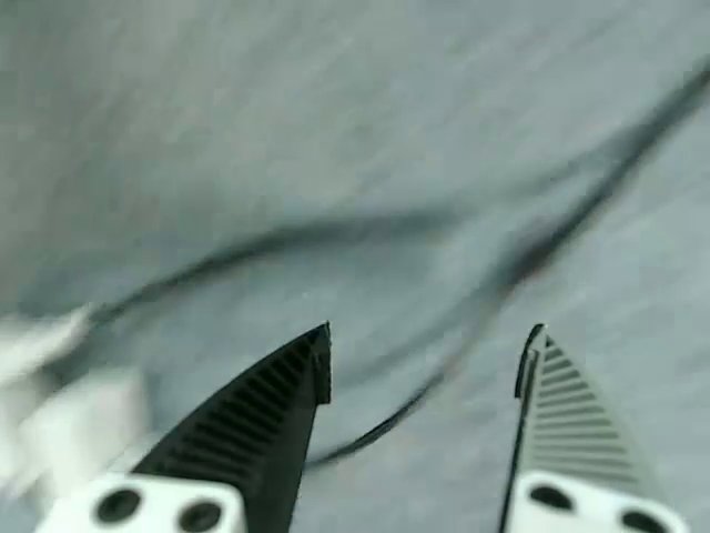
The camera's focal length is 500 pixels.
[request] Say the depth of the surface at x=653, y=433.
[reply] 14.9 centimetres from the camera.
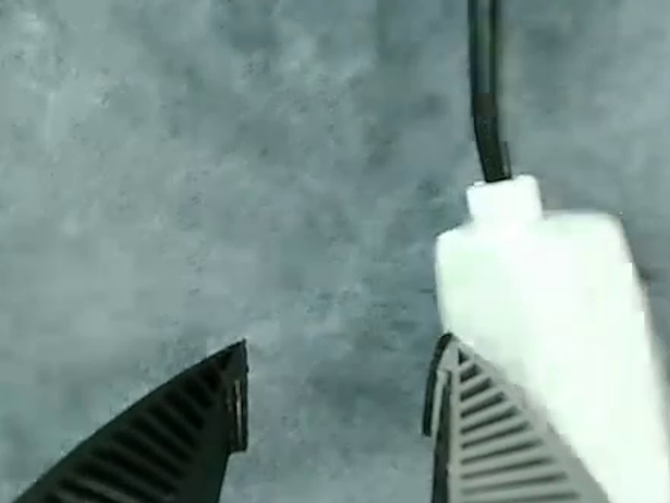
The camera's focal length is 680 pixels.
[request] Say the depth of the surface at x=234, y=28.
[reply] 12.3 centimetres from the camera.
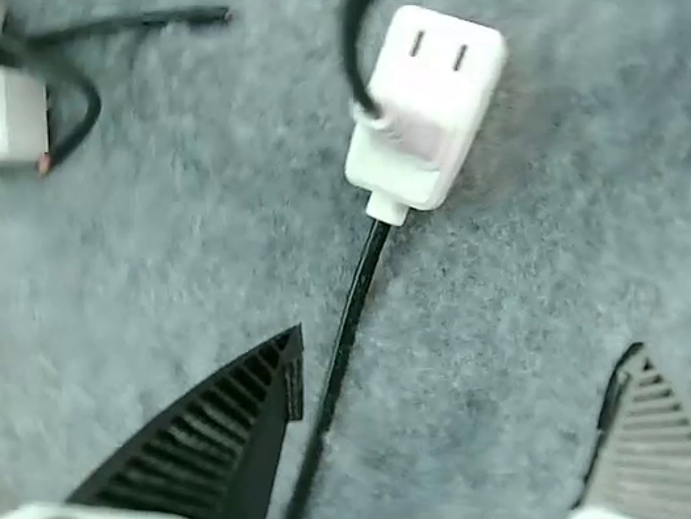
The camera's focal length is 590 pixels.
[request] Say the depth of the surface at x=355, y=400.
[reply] 18.4 centimetres from the camera.
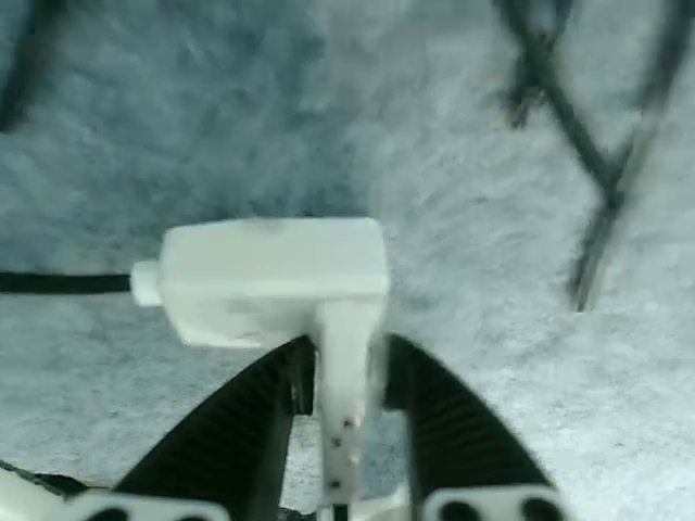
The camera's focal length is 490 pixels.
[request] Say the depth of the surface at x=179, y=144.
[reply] 9.4 centimetres from the camera.
